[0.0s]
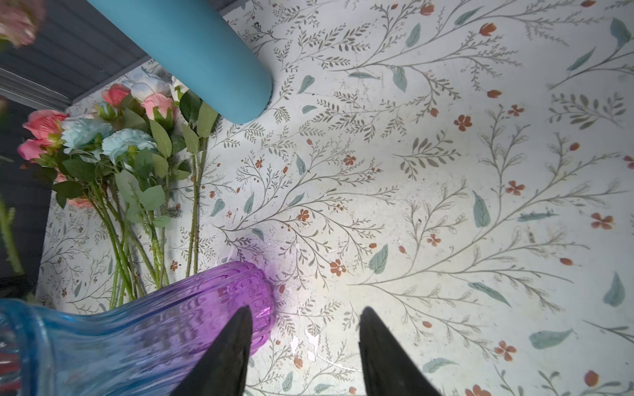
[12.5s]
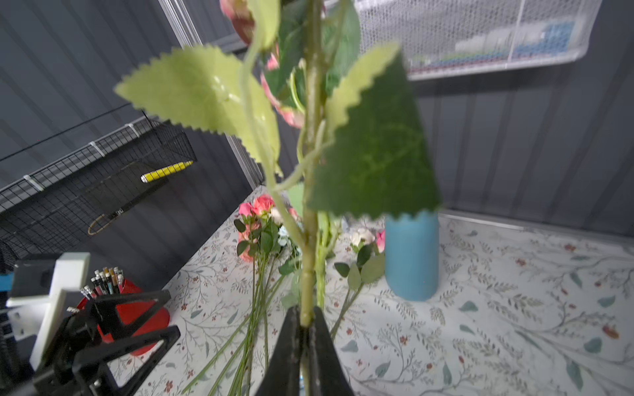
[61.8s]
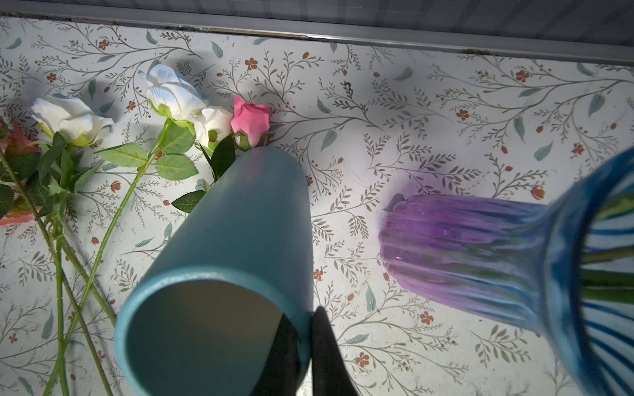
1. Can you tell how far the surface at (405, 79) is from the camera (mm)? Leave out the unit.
306
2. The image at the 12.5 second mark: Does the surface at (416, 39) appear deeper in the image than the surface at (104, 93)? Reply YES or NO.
NO
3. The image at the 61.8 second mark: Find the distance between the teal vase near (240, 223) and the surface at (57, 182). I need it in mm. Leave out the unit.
334
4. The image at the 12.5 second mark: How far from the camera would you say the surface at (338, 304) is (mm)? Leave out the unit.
474
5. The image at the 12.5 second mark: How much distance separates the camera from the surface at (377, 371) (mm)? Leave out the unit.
375
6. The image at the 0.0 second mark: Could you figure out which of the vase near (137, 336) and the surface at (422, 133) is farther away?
surface at (422, 133)
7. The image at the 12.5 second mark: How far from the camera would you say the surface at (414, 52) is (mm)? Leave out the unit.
362
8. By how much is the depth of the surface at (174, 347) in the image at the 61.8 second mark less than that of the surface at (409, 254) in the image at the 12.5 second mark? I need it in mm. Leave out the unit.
265
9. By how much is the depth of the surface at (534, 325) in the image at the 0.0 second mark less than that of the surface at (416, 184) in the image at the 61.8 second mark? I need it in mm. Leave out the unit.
93
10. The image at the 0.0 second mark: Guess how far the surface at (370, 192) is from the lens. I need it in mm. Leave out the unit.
269
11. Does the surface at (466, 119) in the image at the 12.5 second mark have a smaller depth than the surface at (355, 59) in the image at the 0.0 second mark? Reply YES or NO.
NO
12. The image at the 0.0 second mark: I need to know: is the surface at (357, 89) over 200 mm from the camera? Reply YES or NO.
YES
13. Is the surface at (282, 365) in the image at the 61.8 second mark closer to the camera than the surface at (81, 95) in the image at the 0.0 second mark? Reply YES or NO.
YES
